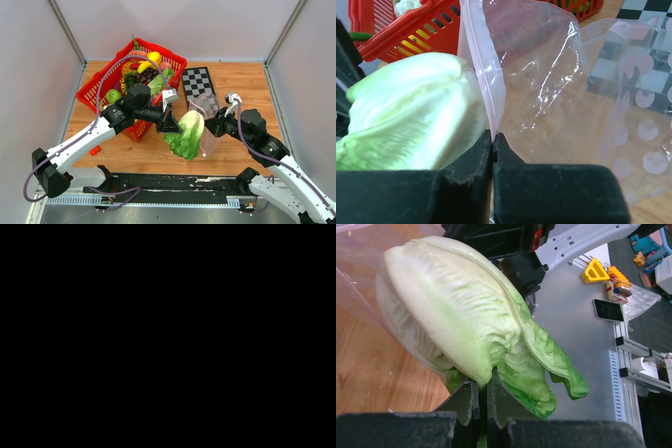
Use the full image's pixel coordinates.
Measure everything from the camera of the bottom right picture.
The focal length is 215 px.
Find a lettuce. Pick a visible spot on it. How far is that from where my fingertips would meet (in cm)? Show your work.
Where the fingertips would meet: pixel (483, 370), depth: about 14.9 cm
Lettuce: pixel (459, 313), depth: about 11.2 cm
Forward = object depth - fingertip depth = 11.2 - 14.9 = -3.7 cm
Right of the fingertips: about -1.2 cm
Down from the fingertips: about -3.4 cm
Distance = sqrt(forward^2 + right^2 + down^2) = sqrt((-3.7)^2 + (-1.2)^2 + (-3.4)^2) = 5.2 cm
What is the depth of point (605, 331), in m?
0.72
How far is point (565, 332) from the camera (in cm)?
61.8
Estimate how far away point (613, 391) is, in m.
0.65
